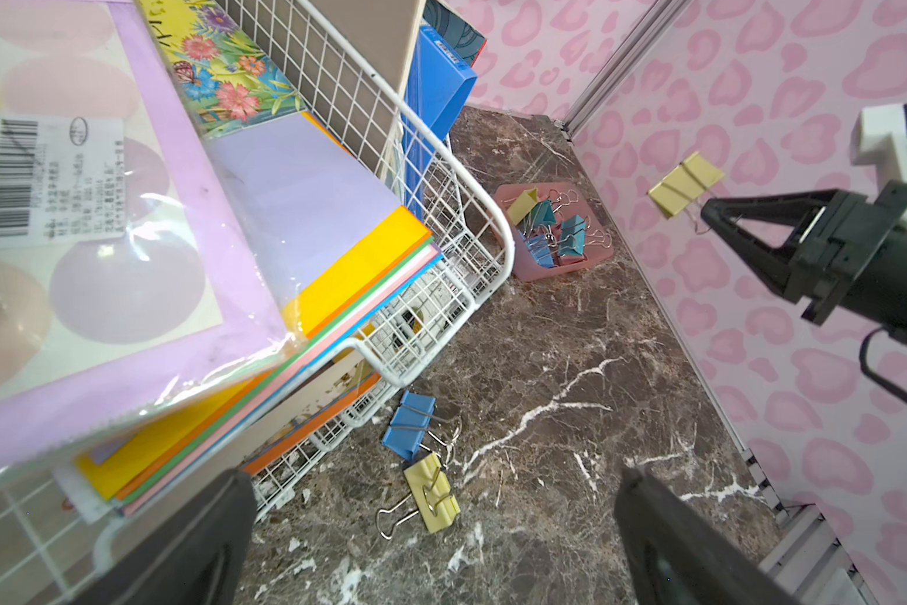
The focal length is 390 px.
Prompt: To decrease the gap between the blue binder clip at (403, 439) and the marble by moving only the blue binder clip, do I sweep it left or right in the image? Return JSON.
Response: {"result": "right"}

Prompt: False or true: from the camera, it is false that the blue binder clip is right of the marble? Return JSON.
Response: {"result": "true"}

